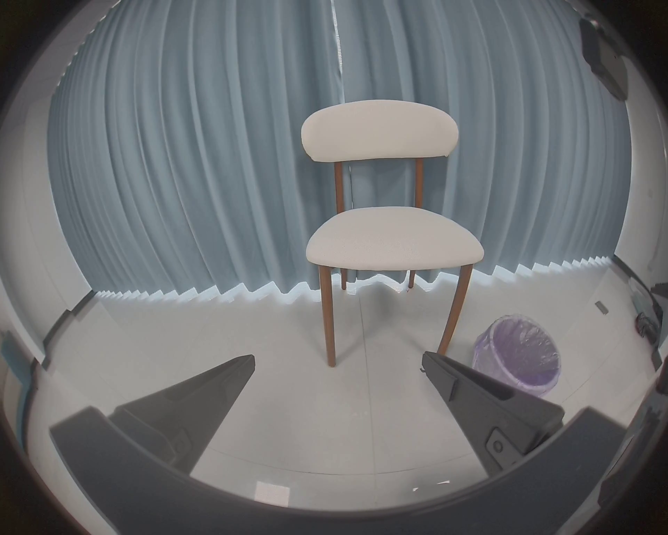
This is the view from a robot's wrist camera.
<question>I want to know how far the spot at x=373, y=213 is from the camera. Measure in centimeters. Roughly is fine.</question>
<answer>From the lens, the spot at x=373, y=213 is about 55 cm away.</answer>
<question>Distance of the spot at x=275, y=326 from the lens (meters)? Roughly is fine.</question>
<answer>The estimated depth of the spot at x=275, y=326 from the camera is 0.76 m.</answer>
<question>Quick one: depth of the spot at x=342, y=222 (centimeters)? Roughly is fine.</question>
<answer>The spot at x=342, y=222 has a depth from the camera of 50 cm.</answer>
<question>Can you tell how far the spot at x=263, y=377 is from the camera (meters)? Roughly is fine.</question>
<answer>The estimated depth of the spot at x=263, y=377 from the camera is 0.56 m.</answer>
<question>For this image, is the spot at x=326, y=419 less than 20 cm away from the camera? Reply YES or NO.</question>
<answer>NO</answer>
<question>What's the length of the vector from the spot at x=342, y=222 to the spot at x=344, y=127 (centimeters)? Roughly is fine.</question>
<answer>The Euclidean distance from the spot at x=342, y=222 to the spot at x=344, y=127 measures 31 cm.</answer>
